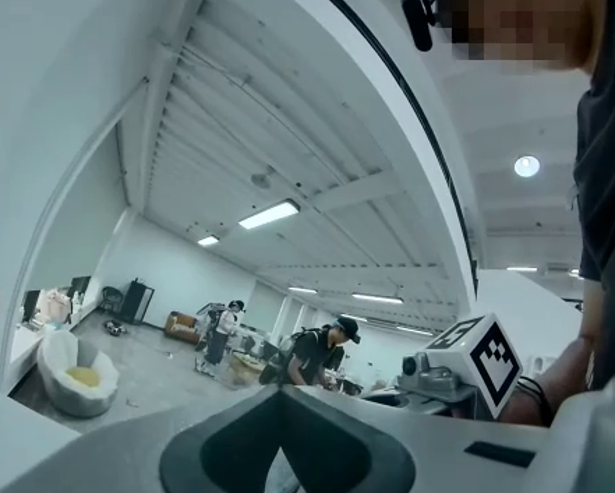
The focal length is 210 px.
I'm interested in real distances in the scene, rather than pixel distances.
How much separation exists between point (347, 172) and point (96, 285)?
474.4 centimetres

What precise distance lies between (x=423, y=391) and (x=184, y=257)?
5.15 metres

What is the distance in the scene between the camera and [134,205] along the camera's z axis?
11.683ft

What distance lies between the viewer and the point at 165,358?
278.3 cm

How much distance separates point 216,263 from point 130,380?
327.1 cm

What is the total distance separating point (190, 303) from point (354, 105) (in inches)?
188.25

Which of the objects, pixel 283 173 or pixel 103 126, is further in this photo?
pixel 283 173

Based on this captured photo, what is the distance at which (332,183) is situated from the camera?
226.5 cm

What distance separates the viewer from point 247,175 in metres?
2.50

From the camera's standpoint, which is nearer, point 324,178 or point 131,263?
point 324,178

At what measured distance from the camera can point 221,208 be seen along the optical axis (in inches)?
137.62

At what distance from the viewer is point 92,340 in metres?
2.05

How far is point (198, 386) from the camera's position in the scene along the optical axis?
2.43 meters

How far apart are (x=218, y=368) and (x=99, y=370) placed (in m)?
2.27

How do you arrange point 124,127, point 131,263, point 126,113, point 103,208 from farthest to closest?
point 131,263, point 103,208, point 124,127, point 126,113

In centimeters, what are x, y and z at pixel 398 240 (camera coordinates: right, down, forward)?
(120.4, -9.3, 277.5)

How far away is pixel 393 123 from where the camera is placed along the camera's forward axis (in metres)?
1.20

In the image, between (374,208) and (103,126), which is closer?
(103,126)

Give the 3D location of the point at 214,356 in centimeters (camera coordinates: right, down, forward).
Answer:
(-167.3, 198.5, 324.2)

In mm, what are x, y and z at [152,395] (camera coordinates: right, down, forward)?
(-1811, 1740, 1700)

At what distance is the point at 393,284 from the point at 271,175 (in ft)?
9.11

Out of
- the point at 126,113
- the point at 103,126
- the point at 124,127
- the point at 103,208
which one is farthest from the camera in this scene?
the point at 103,208

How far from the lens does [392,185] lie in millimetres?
1788
